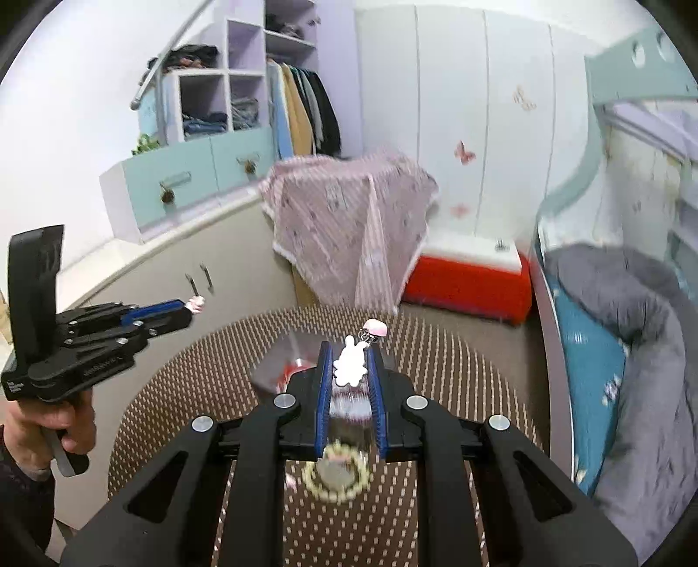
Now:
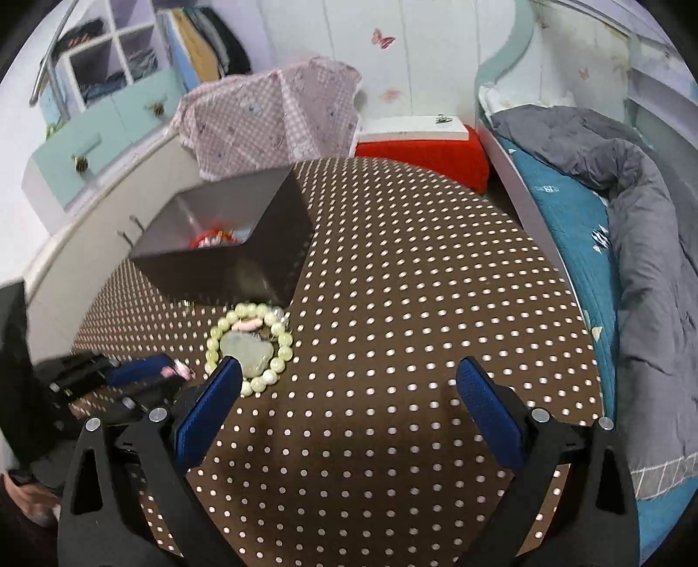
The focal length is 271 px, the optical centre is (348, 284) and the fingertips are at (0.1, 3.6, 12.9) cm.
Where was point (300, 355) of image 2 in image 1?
[372, 485]
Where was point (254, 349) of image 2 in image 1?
[343, 475]
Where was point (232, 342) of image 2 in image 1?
[326, 466]
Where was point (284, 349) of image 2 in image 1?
[364, 481]
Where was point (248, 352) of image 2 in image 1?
[337, 475]
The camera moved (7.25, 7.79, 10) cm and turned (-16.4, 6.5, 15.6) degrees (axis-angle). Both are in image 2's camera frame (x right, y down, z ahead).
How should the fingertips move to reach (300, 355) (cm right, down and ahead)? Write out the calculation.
Match in image 1: (372, 485)
Lens distortion: too large to triangulate
Depth ~ 16.8 cm
Right of the camera ~ -3.1 cm
Down from the camera ~ 4.6 cm
From the fingertips = (right, down, depth) - fingertips = (-3.1, 4.6, 16.8) - (0.1, 3.6, 12.9) = (-3.2, 1.0, 3.9) cm
Is that point where the fingertips would close? no
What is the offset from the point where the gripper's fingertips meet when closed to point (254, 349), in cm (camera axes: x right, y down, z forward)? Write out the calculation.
Match in image 1: (343, 475)
Lens distortion: too large to triangulate
Depth ~ 16.8 cm
Right of the camera ~ -6.2 cm
Down from the camera ~ 4.3 cm
From the fingertips = (right, down, depth) - fingertips = (-6.2, 4.3, 16.8) - (0.1, 3.6, 12.9) = (-6.3, 0.7, 3.9) cm
Is that point where the fingertips would close? no
